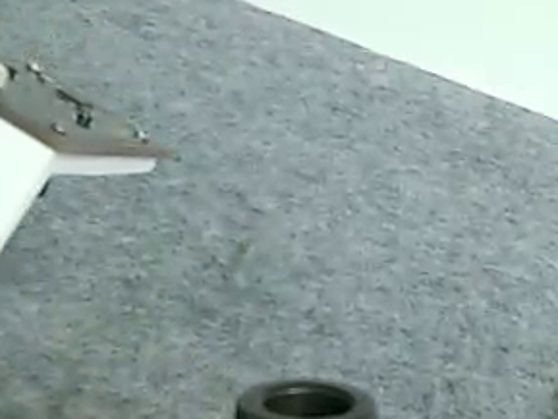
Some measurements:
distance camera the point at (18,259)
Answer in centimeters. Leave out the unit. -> 29.5
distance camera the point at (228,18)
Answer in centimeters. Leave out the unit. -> 47.0
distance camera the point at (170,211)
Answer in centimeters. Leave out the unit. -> 33.1
